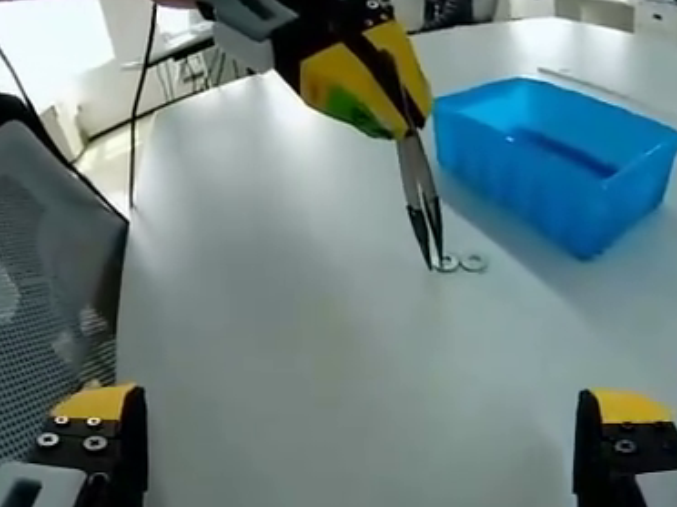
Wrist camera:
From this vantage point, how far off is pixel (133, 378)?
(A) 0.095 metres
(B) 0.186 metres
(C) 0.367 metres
(B) 0.186 metres
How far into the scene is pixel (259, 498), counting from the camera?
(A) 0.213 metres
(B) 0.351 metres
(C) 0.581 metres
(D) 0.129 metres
(D) 0.129 metres
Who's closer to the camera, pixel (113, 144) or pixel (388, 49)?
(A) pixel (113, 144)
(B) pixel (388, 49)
(B) pixel (388, 49)
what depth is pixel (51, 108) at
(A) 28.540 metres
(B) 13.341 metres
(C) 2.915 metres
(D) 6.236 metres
(C) 2.915 metres
